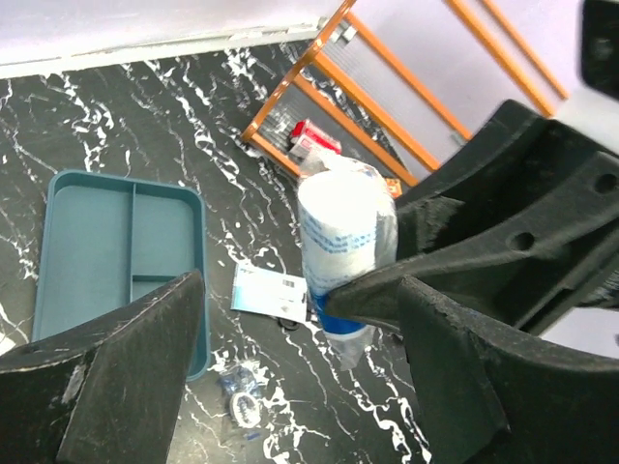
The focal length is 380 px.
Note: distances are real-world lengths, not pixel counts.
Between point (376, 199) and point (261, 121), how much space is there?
43.6 centimetres

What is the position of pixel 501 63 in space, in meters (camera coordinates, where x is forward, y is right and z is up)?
(0.426, 0.226, 0.195)

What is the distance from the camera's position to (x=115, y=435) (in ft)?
0.267

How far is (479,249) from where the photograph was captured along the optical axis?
5.65 inches

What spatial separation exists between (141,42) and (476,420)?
587 millimetres

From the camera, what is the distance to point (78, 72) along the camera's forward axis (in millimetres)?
449

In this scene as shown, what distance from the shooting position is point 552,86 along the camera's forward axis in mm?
498

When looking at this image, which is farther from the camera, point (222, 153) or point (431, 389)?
point (222, 153)

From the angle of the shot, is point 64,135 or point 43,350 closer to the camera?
point 43,350

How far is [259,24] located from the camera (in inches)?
26.25

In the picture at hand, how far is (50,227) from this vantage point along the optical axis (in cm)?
37.0

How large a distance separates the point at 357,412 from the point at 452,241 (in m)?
0.384

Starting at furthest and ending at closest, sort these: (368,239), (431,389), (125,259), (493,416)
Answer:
(125,259) → (368,239) → (431,389) → (493,416)

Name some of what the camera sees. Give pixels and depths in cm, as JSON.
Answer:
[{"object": "roll", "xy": [343, 242], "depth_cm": 13.0}]

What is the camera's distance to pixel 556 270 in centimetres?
14.6

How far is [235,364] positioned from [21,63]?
16.20 inches

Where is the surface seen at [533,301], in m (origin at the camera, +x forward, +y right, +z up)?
(0.153, 0.094, -0.027)

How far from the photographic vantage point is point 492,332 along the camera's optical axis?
8.8 centimetres
